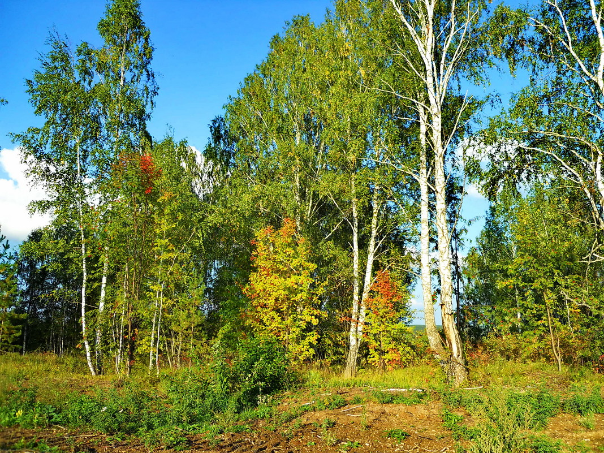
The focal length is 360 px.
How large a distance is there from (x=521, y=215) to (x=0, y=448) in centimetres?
1666

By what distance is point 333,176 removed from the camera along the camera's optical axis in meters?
14.3

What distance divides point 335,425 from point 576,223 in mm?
10291

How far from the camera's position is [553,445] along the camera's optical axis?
15.5 feet

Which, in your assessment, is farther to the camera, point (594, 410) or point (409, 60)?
point (409, 60)

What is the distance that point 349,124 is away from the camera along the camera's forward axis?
14.0 m

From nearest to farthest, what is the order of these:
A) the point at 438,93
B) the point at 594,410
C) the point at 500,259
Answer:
1. the point at 594,410
2. the point at 438,93
3. the point at 500,259

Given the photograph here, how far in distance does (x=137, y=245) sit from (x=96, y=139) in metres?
5.39

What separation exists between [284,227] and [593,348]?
10.0 meters

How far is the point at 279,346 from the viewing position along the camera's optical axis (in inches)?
358

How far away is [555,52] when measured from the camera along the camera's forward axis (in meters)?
11.1

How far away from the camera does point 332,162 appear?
51.4 feet

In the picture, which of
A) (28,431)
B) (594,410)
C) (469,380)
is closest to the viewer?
(28,431)

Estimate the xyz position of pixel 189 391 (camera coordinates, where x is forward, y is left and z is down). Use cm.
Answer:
(743, 229, 337)

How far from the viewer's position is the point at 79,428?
18.6 feet

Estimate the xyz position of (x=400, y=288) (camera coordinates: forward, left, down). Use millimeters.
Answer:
(14000, -3792, 2391)

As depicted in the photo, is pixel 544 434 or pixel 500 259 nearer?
pixel 544 434

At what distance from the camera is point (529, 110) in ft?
34.5

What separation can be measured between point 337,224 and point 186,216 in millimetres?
6699

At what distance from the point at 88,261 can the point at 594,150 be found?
1929 cm

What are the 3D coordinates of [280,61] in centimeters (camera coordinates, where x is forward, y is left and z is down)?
(1800, 105, -816)

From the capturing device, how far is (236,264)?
746 inches

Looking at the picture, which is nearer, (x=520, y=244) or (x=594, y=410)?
(x=594, y=410)
